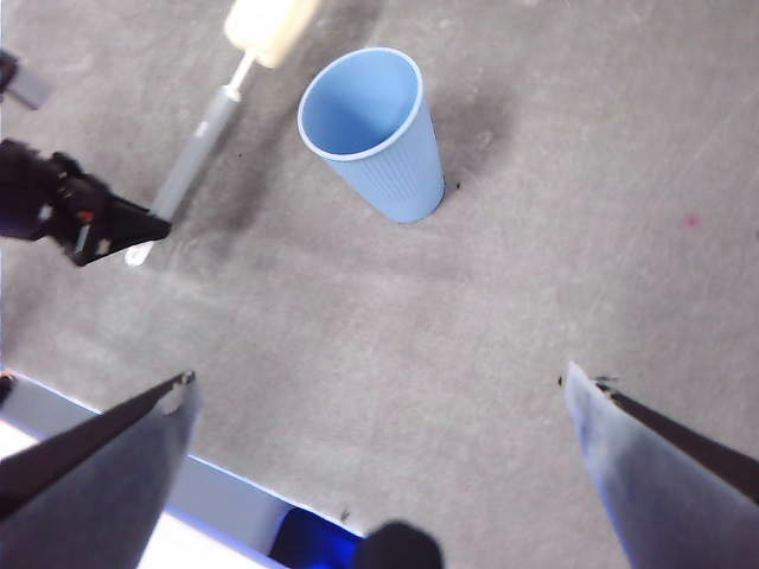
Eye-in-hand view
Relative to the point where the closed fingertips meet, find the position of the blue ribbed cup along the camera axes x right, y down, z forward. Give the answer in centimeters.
[-1.7, -14.5, 25.4]
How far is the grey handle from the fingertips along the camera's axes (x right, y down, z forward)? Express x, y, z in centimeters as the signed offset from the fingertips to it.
[-17.3, -14.9, 35.4]
